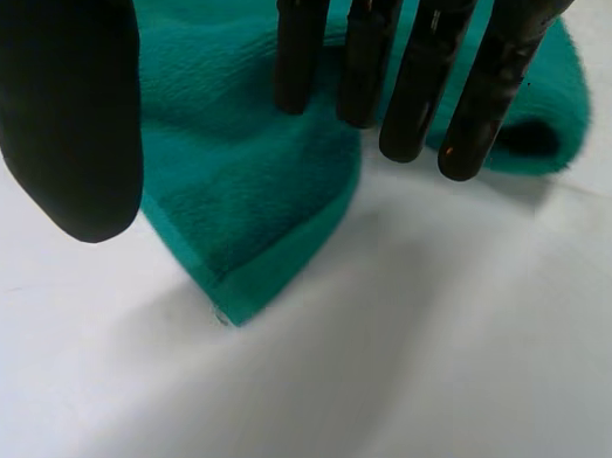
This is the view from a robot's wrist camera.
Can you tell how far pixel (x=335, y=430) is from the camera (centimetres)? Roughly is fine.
16
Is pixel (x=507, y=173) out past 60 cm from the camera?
No.
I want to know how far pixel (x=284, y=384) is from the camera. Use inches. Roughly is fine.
7
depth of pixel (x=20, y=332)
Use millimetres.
165
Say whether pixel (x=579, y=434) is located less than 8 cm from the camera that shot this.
No.
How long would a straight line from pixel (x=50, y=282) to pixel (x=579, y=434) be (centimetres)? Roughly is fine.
21
